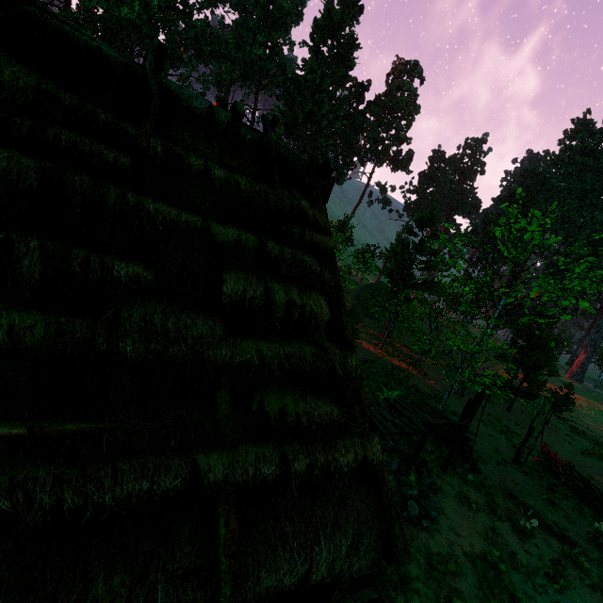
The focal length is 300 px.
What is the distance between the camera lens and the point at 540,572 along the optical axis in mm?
8180

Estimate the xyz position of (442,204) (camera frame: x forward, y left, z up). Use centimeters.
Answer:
(5166, -2413, 1655)

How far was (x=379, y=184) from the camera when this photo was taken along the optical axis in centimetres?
4878

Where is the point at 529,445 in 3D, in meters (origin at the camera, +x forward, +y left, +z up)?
(14.38, -10.90, -6.85)

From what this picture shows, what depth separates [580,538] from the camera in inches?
416

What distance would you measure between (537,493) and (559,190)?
49.7 meters

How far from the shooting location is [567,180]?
46344 millimetres

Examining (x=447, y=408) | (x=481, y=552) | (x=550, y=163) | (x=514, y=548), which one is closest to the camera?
(x=481, y=552)

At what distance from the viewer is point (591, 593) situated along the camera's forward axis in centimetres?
823

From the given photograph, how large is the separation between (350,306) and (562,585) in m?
29.2

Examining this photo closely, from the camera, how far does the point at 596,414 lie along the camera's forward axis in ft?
105

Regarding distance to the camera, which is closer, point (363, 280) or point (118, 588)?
point (118, 588)

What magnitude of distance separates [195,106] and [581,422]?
1507 inches

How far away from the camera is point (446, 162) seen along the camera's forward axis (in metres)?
49.4

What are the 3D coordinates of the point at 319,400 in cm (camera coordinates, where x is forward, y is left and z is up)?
(353, -22, -116)

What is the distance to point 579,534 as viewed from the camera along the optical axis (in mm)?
10766

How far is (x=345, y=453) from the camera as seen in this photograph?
11.3 ft

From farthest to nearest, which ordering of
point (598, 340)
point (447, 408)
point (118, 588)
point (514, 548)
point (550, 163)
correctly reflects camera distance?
point (550, 163)
point (598, 340)
point (447, 408)
point (514, 548)
point (118, 588)

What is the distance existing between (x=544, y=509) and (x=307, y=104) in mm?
41225

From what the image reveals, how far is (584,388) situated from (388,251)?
32.6 meters

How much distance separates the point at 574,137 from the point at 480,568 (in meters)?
63.5

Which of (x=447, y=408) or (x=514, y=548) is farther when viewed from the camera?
(x=447, y=408)
